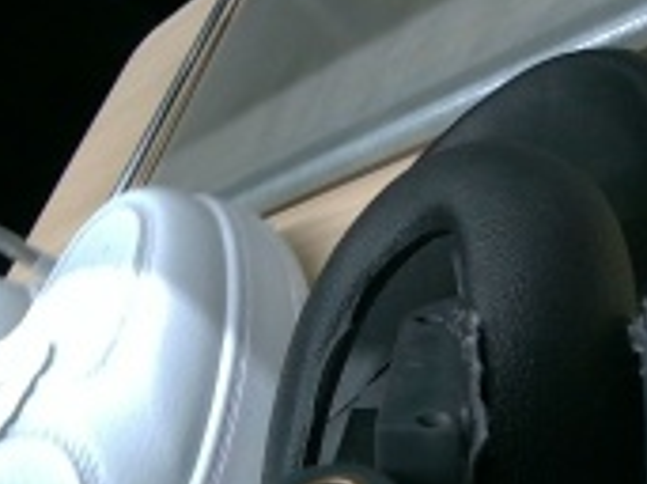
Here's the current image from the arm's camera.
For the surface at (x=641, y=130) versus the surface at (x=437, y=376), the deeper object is the surface at (x=641, y=130).
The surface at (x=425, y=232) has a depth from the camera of 0.13 meters.
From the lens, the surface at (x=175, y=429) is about 0.21 meters away.
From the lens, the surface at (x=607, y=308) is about 0.09 meters away.
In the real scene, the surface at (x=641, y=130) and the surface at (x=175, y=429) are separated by 0.13 meters, point to point.
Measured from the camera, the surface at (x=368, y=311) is 0.15 meters away.
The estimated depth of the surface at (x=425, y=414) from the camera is 0.08 meters.
